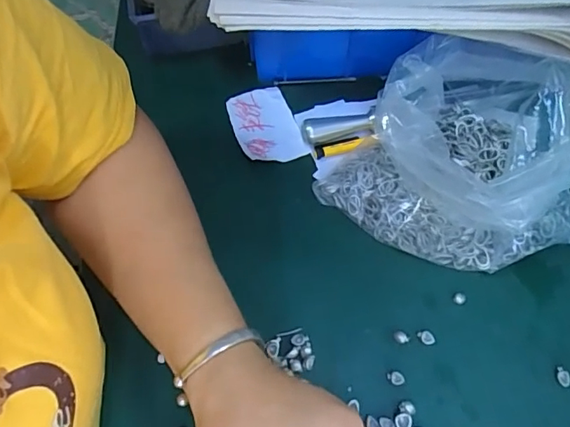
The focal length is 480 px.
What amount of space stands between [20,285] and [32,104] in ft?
0.26

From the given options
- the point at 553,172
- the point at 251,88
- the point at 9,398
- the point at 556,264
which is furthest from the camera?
the point at 251,88

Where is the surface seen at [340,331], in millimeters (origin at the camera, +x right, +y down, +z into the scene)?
(38, 80, 341)

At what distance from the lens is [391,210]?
1.186 ft

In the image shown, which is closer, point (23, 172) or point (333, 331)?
point (23, 172)

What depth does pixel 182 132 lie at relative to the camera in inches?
15.89

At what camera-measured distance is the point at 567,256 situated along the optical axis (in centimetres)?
36.1

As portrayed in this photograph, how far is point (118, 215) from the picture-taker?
0.907 feet

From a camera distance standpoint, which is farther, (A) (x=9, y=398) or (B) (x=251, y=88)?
(B) (x=251, y=88)

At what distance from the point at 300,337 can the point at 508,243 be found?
16.2 centimetres

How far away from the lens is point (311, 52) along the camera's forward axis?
1.352 feet

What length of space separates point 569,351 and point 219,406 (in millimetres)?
247

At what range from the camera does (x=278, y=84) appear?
0.43 meters

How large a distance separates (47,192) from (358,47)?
0.27m

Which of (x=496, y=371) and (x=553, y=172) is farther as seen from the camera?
(x=496, y=371)

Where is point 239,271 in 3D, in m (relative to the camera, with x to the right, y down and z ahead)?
(-0.033, 0.041, 0.358)

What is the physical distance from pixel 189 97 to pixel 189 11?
76mm

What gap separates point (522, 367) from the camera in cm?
33.3

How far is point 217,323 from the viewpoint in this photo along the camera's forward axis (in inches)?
10.07

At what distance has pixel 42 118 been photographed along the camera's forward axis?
220 millimetres

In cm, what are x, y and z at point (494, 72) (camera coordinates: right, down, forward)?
(16.1, -10.9, 36.3)

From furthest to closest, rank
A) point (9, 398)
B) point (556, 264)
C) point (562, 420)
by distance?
point (556, 264) → point (562, 420) → point (9, 398)

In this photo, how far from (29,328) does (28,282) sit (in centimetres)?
1.9
